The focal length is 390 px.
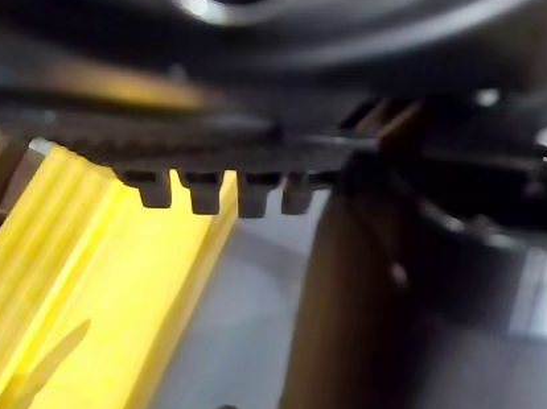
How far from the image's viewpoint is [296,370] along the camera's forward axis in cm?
6.2

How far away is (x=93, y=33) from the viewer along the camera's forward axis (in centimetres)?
4.4

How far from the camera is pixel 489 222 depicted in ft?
0.153

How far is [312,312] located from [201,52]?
3.9 centimetres

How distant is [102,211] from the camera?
0.663ft

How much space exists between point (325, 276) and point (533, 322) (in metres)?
0.025

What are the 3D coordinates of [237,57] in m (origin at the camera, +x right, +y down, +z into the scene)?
(-0.004, -0.017, 0.047)

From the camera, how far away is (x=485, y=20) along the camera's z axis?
4.7 cm

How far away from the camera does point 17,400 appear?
0.608 feet

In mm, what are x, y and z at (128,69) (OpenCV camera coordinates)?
(-17, -16, 47)

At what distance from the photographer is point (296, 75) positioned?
0.160 feet

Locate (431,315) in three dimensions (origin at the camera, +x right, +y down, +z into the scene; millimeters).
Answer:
(18, 13, 47)

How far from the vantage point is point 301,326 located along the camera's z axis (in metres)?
0.062

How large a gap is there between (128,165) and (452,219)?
63 mm

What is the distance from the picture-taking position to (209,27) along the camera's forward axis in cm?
4.6

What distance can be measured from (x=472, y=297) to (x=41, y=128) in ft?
0.197

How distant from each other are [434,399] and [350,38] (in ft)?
0.140

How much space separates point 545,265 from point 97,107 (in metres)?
0.056
